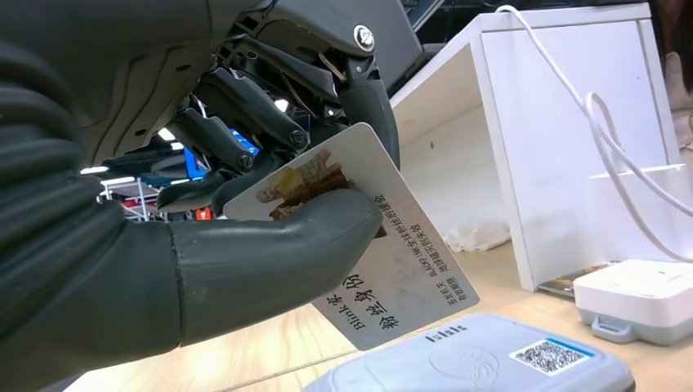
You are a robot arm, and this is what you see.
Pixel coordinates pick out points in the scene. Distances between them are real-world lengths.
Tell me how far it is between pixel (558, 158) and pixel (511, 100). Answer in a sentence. The distance from pixel (558, 158) to pixel (511, 100) is 6.8 cm.
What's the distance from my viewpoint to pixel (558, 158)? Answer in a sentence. From the viewpoint of this photo, pixel (558, 158) is 31.0 cm away.
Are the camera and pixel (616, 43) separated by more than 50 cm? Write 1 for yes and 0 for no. 0
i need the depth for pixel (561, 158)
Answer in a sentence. The camera sees pixel (561, 158) at a depth of 31.1 cm.
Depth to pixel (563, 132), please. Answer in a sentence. Pixel (563, 132) appears at a camera distance of 31.3 cm.
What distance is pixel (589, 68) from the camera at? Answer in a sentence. The estimated depth of pixel (589, 68) from the camera is 32.5 cm.
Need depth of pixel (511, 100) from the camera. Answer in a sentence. The distance between the lens and pixel (511, 100) is 30.2 cm.
